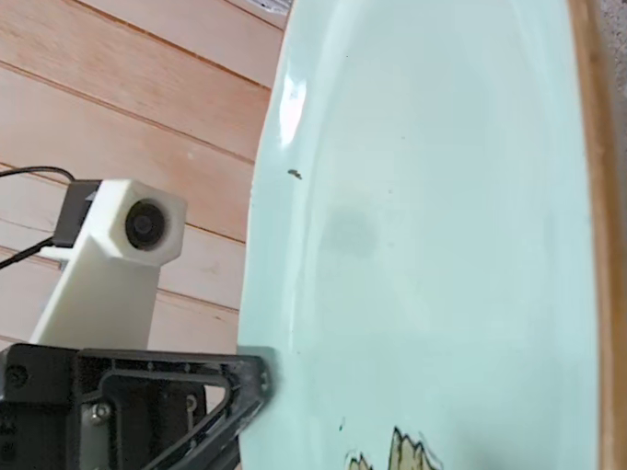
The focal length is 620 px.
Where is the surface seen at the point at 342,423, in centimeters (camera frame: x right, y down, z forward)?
(0.9, 4.7, 16.9)

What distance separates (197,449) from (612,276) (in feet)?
0.63

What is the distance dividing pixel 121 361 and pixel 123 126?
383 millimetres

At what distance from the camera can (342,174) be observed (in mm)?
195

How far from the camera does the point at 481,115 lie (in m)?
0.11

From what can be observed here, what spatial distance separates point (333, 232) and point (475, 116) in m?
0.09

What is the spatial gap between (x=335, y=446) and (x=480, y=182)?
8.8 cm

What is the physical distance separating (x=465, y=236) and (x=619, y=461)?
0.219ft

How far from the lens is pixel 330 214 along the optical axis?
0.20 meters

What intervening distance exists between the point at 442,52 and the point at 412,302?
5.3 cm

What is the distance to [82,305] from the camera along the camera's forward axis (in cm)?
25.6

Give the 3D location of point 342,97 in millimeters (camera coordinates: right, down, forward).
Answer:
(10, -40, 194)

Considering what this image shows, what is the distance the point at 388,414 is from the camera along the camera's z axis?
14.2cm

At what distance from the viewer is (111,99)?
58.5cm

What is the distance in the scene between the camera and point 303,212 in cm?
22.3

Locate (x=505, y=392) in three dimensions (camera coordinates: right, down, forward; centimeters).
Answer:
(3.1, 2.4, 9.7)

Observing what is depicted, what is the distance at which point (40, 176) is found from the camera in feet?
1.96

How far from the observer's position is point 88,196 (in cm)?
27.8
